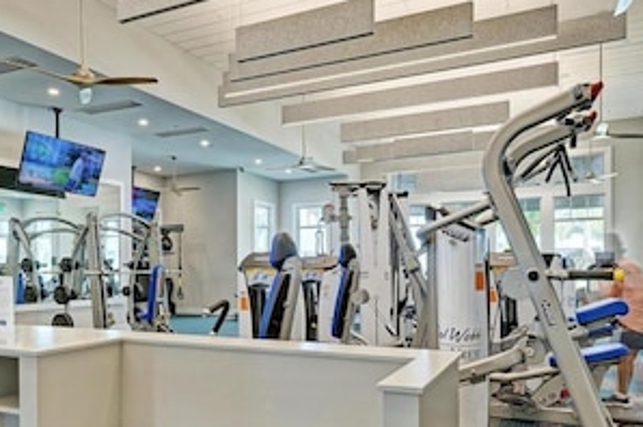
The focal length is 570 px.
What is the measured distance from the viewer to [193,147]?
435 inches

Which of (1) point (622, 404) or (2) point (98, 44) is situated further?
(2) point (98, 44)

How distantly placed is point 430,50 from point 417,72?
0.76m

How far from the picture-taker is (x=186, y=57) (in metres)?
8.42

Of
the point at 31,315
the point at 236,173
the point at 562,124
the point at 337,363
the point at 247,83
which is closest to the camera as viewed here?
the point at 337,363

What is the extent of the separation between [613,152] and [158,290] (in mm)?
9867

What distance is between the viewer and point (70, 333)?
2964 mm

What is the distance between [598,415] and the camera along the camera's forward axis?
2718 millimetres

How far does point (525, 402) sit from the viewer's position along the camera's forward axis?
4890 mm

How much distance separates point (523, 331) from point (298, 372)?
2.12 meters

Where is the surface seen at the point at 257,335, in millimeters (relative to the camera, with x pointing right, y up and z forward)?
(-636, -1202, 5493)

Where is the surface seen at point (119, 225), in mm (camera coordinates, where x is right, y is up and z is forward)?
(-3665, -245, 10214)

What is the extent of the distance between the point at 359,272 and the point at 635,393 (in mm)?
3185

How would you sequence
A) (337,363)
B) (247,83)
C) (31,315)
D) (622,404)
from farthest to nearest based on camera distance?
(31,315), (247,83), (622,404), (337,363)

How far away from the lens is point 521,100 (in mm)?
10996

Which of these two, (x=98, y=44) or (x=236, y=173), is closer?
(x=98, y=44)

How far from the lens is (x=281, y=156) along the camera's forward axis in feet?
39.5

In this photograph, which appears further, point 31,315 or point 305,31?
point 31,315

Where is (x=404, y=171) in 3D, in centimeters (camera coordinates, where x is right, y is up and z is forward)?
(189, 93, 1359)

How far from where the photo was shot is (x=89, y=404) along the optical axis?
257 centimetres

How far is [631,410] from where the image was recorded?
496 centimetres

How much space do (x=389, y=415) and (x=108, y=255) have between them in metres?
11.0

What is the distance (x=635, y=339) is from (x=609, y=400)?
2.53ft
